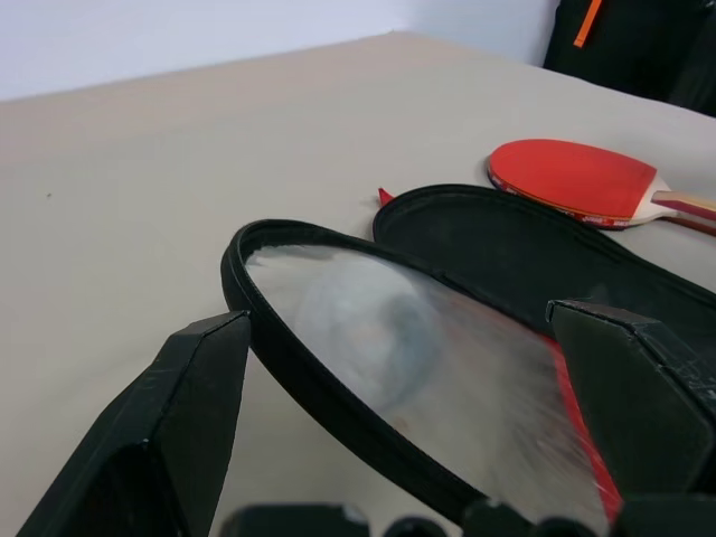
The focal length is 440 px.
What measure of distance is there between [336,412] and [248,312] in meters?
0.030

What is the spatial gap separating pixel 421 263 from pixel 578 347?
0.140 meters

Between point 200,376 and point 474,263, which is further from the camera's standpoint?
point 474,263

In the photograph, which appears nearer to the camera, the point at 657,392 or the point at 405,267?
the point at 657,392

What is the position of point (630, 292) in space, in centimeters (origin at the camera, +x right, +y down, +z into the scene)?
(16.5, 1.3, 26.4)

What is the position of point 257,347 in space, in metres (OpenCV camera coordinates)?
(-0.023, 0.018, 0.103)

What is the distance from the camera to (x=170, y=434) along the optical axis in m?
0.061

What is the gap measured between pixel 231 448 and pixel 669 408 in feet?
0.243

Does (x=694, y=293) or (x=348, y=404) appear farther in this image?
(x=694, y=293)

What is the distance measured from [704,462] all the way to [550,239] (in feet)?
0.917

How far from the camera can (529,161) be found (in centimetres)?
39.8

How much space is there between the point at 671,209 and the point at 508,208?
0.131m

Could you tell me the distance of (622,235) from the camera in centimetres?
33.6

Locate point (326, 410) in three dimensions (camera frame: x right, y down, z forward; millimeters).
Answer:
(-7, 30, 95)

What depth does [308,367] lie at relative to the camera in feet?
0.315

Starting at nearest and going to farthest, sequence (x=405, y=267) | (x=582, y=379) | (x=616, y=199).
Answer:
(x=582, y=379)
(x=405, y=267)
(x=616, y=199)

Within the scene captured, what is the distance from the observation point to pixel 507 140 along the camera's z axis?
47.0cm

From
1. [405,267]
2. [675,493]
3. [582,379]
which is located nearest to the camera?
[675,493]

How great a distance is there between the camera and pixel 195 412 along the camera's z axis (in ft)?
0.228

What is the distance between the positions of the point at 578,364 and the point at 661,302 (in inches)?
8.52

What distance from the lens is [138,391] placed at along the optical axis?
6.5 cm

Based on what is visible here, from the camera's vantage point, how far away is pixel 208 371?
76mm

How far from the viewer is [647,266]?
0.929 ft
